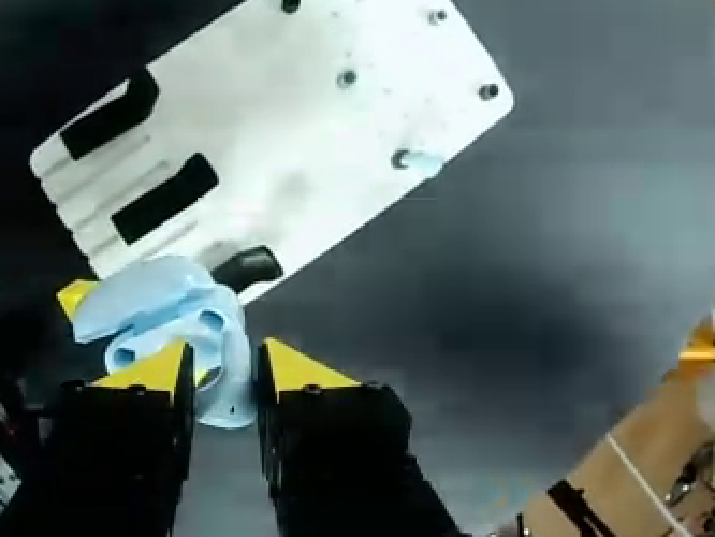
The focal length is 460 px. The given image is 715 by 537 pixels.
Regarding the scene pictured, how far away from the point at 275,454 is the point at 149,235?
211mm

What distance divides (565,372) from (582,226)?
120mm

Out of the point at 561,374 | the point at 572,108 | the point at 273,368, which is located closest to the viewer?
the point at 273,368

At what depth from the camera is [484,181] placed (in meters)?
0.304

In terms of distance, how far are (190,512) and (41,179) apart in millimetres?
271

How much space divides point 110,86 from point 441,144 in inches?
8.57

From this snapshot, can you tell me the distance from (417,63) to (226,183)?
0.146 metres

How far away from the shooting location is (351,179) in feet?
0.909

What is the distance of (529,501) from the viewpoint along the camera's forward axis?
379 millimetres

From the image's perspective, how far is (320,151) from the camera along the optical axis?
270mm

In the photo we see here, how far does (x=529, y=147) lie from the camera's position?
308 millimetres

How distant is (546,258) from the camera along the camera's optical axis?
327 mm

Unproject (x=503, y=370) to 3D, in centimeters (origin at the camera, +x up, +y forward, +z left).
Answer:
(-8.1, 33.6, -11.5)

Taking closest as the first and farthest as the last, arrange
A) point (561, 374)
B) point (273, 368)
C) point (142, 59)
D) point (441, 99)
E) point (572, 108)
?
point (273, 368) < point (142, 59) < point (441, 99) < point (572, 108) < point (561, 374)

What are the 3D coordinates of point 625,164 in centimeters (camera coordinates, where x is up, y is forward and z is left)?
(7.3, 33.5, -23.6)

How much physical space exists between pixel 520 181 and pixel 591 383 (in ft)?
0.656

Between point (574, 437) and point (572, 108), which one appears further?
point (574, 437)

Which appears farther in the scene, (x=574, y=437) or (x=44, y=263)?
(x=574, y=437)

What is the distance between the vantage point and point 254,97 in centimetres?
25.5

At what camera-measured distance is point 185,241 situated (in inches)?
10.28

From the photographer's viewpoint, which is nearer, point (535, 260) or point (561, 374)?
point (535, 260)

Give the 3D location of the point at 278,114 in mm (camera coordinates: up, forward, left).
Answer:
(92, 260, 46)

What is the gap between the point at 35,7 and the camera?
0.699 feet
